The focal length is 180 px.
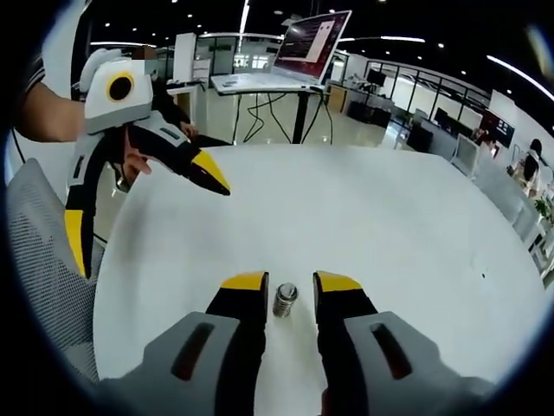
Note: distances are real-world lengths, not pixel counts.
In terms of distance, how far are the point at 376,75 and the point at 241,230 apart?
5219 millimetres

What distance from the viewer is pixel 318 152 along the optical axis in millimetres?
475

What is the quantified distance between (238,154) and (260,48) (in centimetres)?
524.2

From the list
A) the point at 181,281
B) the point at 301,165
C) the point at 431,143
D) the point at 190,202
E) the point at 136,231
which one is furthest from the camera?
the point at 431,143

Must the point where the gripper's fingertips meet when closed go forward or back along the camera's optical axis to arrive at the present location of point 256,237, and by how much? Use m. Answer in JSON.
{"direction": "forward", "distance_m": 0.097}

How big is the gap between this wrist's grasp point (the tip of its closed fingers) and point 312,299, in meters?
0.06

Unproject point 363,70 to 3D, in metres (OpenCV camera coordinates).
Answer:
(2.397, -3.923, 4.208)

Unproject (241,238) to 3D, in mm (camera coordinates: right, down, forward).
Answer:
(-53, 48, 216)

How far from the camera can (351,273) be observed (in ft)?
0.64

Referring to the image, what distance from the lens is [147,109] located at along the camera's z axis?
138 mm

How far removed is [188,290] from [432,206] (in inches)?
20.75

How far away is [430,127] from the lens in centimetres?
297.6

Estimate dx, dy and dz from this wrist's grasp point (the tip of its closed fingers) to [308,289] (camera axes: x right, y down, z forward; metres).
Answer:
(0.021, 0.032, 0.048)

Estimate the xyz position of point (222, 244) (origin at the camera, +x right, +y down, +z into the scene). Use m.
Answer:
(-0.073, 0.054, 0.205)

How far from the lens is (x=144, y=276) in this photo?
0.14m

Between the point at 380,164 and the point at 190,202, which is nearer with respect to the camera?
the point at 190,202

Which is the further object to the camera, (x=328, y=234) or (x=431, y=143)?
(x=431, y=143)

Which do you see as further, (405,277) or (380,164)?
(380,164)

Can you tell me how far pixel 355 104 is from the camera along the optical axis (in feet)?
13.04

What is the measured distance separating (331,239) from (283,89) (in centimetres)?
38.8

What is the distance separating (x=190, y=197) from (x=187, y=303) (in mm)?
171

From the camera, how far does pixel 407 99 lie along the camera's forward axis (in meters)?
3.68

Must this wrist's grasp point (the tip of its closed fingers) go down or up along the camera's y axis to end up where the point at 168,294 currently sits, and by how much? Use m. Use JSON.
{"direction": "down", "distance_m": 0.034}

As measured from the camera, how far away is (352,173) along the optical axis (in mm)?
406

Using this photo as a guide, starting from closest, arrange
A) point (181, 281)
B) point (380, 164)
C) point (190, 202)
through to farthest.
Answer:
point (181, 281)
point (190, 202)
point (380, 164)

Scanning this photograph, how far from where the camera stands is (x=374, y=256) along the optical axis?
0.718 ft

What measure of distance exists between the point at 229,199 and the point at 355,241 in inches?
7.64
